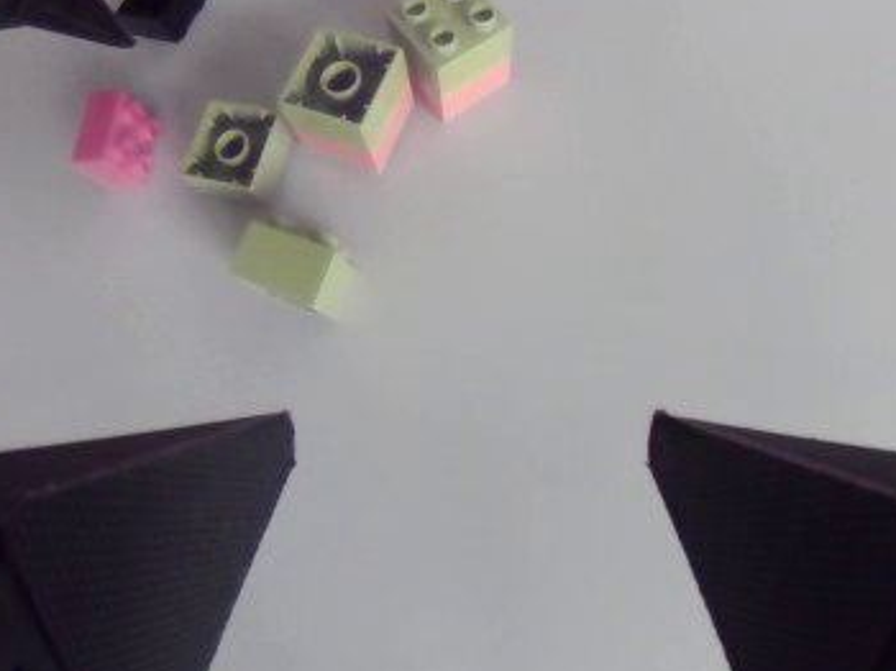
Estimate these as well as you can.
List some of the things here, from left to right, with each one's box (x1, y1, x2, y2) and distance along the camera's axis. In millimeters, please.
pink toy brick: [72, 90, 159, 190]; 188 mm
light green toy brick: [182, 102, 292, 200]; 197 mm
light green toy brick: [233, 220, 353, 318]; 173 mm
light green toy brick: [279, 28, 410, 151]; 180 mm
pink toy brick: [412, 56, 512, 120]; 210 mm

